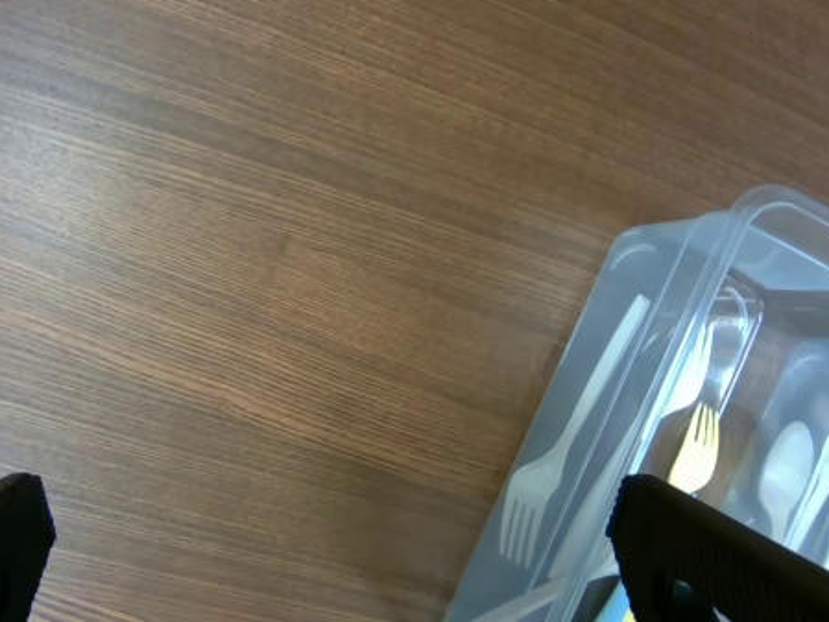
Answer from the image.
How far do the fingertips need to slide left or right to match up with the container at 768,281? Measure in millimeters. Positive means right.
251
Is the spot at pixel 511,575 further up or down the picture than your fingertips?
Down.
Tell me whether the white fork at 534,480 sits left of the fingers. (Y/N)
N.
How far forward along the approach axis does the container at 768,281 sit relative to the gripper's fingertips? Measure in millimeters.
243
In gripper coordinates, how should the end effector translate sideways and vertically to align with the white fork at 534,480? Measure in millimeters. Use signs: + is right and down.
(114, 179)
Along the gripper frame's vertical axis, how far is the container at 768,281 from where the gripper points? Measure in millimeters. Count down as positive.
75
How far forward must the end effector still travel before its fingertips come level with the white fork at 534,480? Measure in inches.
7.6
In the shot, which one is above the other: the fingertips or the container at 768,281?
The container at 768,281.
